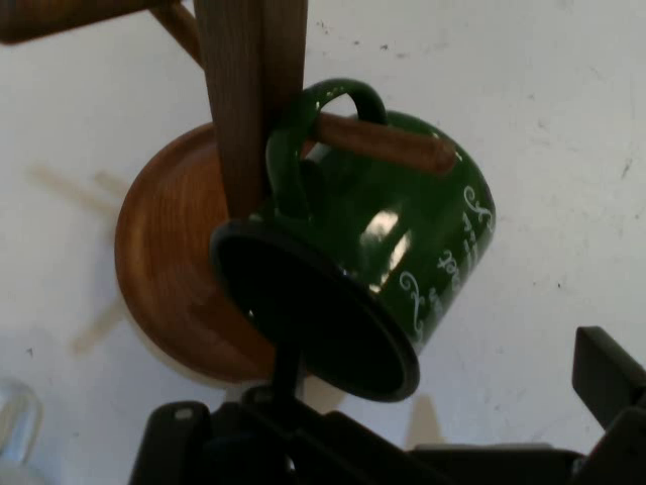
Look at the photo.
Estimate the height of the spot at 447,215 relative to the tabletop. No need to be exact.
approximately 5 in
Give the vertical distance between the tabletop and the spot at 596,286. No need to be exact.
approximately 0 in
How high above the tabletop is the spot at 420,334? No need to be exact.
approximately 5 in
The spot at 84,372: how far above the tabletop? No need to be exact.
approximately 0 in
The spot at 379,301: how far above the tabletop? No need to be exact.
approximately 5 in
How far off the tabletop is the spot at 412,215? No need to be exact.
approximately 5 in
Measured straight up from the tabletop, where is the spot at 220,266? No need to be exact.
approximately 4 in
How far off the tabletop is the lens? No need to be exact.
approximately 12 in
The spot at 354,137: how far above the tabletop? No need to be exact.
approximately 6 in
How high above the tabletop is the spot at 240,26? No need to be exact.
approximately 7 in
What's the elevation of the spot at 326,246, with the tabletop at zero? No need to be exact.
approximately 6 in
